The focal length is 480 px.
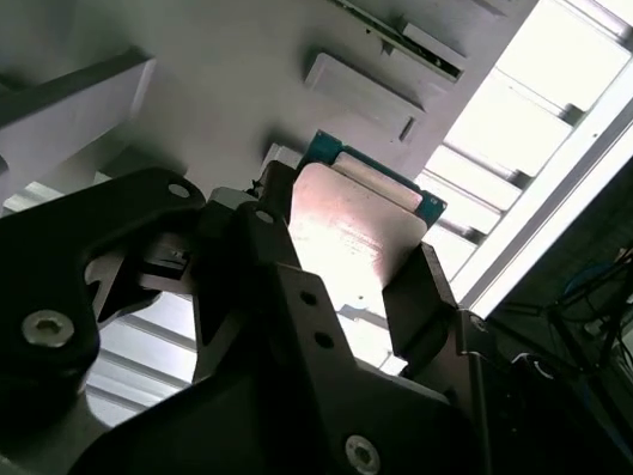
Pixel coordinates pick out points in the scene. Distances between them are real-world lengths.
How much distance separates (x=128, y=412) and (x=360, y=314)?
0.20 m

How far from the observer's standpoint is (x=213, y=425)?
66mm

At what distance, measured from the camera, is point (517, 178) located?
258mm

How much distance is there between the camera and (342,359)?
79 mm

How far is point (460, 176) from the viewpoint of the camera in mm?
257

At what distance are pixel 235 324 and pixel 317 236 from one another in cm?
5.8

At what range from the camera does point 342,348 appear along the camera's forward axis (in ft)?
0.27

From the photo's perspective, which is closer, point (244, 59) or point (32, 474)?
point (32, 474)

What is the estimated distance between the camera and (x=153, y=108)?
0.779 ft

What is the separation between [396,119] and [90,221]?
16.5 cm

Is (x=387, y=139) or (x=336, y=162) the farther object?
(x=387, y=139)

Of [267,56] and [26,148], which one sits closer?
[26,148]

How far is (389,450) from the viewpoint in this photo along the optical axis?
6.9 centimetres

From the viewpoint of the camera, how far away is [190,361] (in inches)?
12.94

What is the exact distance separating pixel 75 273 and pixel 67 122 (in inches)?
4.36

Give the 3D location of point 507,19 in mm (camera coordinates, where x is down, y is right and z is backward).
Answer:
(-97, 85, -213)

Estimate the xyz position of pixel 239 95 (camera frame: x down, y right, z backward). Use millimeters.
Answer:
(-69, -37, -234)

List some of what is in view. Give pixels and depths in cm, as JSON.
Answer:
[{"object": "cpu", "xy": [353, 226], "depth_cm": 14.6}]
